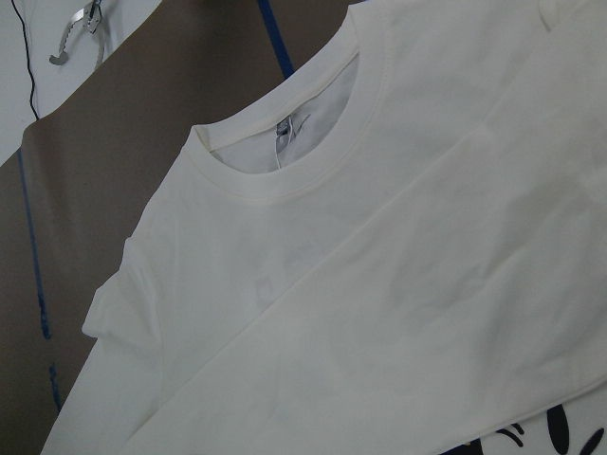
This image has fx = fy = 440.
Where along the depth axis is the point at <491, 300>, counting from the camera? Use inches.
10.0
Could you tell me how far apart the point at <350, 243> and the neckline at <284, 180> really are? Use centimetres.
7.6
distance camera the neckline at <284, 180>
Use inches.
13.5
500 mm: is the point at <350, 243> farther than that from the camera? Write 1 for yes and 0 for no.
0
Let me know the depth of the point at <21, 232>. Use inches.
21.8
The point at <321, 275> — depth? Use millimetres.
318
